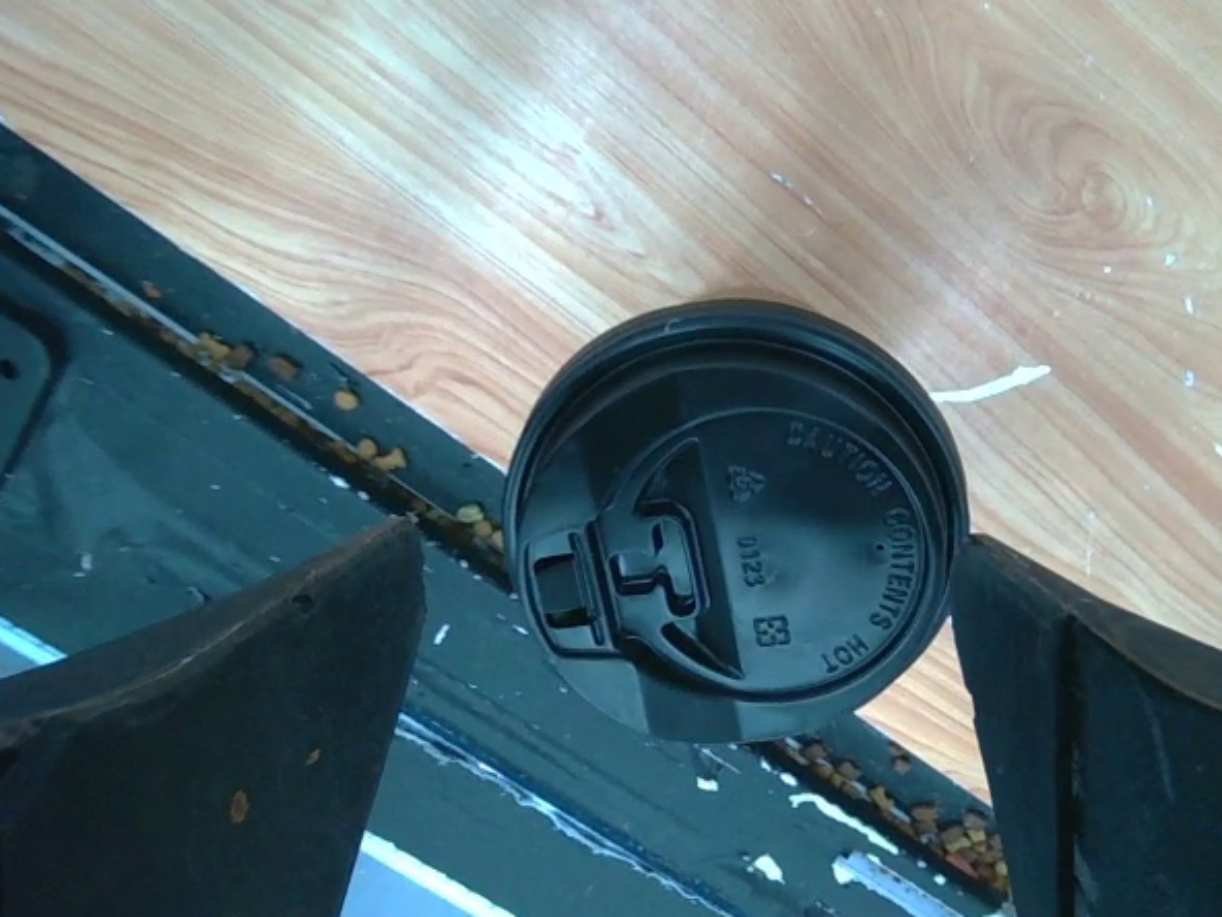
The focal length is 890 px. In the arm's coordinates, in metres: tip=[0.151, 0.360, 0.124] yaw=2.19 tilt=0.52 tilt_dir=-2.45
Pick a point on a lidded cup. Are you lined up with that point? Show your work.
Lidded cup: pixel (737, 525)
Spot straight below the gripper: (689, 515)
Gap right in the image ≈ 0.008 m
Gap up in the image ≈ -0.002 m
Image right, in the arm's axes = (cos(yaw), sin(yaw)) = (cos(2.19), sin(2.19)) = (-0.580, 0.814)
Image up, in the arm's axes = (-sin(yaw), cos(yaw)) = (-0.814, -0.580)
Move = gap right × image right + gap up × image up = 0.008 × (-0.580, 0.814) + (-0.002) × (-0.814, -0.580) = (-0.003, 0.008) m
Target = tip + move = (0.151, 0.360) + (-0.003, 0.008) = (0.148, 0.368) m
Distance to move = √((-0.003)² + 0.008²) = 0.009 m
Lined up (within 0.02 m)? 0.009 < 0.02, so yes
